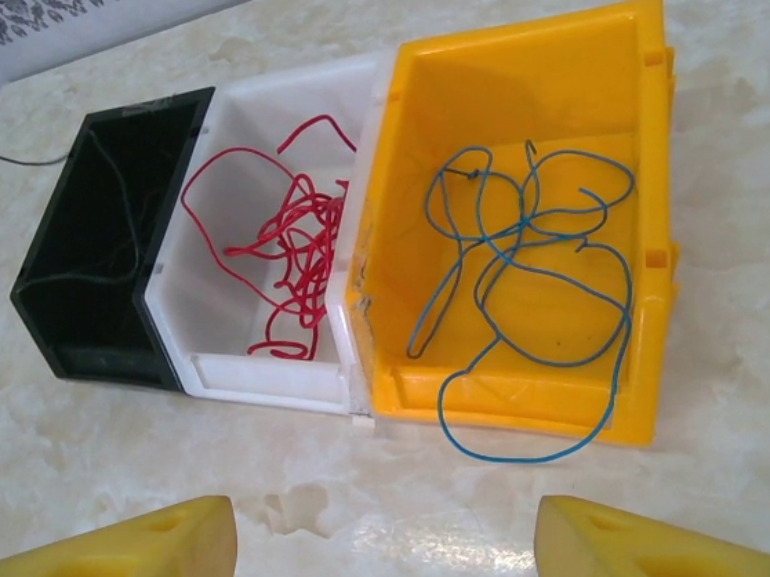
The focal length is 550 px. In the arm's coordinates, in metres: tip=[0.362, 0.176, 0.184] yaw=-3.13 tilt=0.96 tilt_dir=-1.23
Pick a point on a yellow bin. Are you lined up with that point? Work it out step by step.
Yellow bin: pixel (522, 395)
Spot straight below the gripper: (549, 549)
Error right in the picture: about 0.003 m
Error up in the picture: about 0.058 m
Picture right, in the arm's axes = (cos(yaw), sin(yaw)) = (cos(-3.13), sin(-3.13)) = (-1.000, -0.012)
Picture up, in the arm's axes = (-sin(yaw), cos(yaw)) = (0.012, -1.000)
Move = error right * picture right + error up * picture up = 0.003 * (-1.000, -0.012) + 0.058 * (0.012, -1.000) = (-0.002, -0.058) m
Goal = tip + move = (0.362, 0.176) + (-0.002, -0.058) = (0.360, 0.118) m
Length of the move = sqrt((-0.002)^2 + (-0.058)^2) = 0.058 m
Lined up (within 0.02 m)? 0.058 >= 0.02, so no
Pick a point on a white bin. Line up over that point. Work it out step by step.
White bin: pixel (258, 373)
Spot straight below the gripper: (549, 549)
Error right in the picture: about -0.129 m
Error up in the picture: about 0.086 m
Picture right, in the arm's axes = (cos(yaw), sin(yaw)) = (cos(-3.13), sin(-3.13)) = (-1.000, -0.012)
Picture up, in the arm's axes = (-sin(yaw), cos(yaw)) = (0.012, -1.000)
Move = error right * picture right + error up * picture up = -0.129 * (-1.000, -0.012) + 0.086 * (0.012, -1.000) = (0.130, -0.084) m
Goal = tip + move = (0.362, 0.176) + (0.130, -0.084) = (0.492, 0.092) m
Length of the move = sqrt(0.130^2 + (-0.084)^2) = 0.155 m
Lined up to begin with (within 0.02 m)? 0.155 >= 0.02, so no
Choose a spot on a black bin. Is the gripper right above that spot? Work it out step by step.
Black bin: pixel (60, 326)
Spot straight below the gripper: (549, 549)
Error right in the picture: about -0.287 m
Error up in the picture: about 0.138 m
Picture right, in the arm's axes = (cos(yaw), sin(yaw)) = (cos(-3.13), sin(-3.13)) = (-1.000, -0.012)
Picture up, in the arm's axes = (-sin(yaw), cos(yaw)) = (0.012, -1.000)
Move = error right * picture right + error up * picture up = -0.287 * (-1.000, -0.012) + 0.138 * (0.012, -1.000) = (0.289, -0.135) m
Goal = tip + move = (0.362, 0.176) + (0.289, -0.135) = (0.651, 0.041) m
Length of the move = sqrt(0.289^2 + (-0.135)^2) = 0.319 m
Lined up (within 0.02 m)? 0.319 >= 0.02, so no
